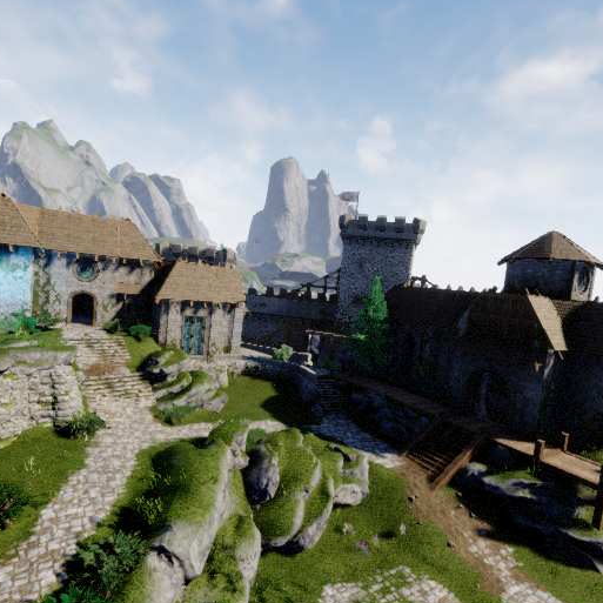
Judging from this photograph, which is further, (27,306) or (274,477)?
(27,306)

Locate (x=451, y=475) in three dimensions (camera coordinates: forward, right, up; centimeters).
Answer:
(2208, 867, -1014)

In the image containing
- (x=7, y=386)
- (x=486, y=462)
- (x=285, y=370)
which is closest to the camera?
(x=7, y=386)

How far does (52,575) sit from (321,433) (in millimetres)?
17758

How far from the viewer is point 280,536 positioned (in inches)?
652

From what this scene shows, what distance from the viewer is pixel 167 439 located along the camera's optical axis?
2103 centimetres

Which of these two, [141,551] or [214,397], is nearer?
[141,551]

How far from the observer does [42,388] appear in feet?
62.8

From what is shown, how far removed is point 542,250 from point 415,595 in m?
23.6

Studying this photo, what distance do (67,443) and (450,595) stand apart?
19040mm

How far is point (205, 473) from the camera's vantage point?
1580cm

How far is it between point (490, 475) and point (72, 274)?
106 ft

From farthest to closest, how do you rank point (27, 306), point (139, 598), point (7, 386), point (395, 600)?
point (27, 306)
point (7, 386)
point (395, 600)
point (139, 598)

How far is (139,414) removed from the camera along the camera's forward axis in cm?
2333

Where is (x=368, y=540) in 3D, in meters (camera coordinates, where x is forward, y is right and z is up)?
(18.51, 3.26, -11.82)

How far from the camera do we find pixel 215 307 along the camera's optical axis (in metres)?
33.3

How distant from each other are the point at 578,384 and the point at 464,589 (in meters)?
15.5

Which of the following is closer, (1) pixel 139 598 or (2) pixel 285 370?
(1) pixel 139 598

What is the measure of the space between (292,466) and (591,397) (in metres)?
19.3

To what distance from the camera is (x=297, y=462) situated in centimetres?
2048

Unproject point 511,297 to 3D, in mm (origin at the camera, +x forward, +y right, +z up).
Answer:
(25719, 13885, 180)

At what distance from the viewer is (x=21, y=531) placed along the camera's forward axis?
496 inches

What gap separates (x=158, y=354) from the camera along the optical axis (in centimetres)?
2751
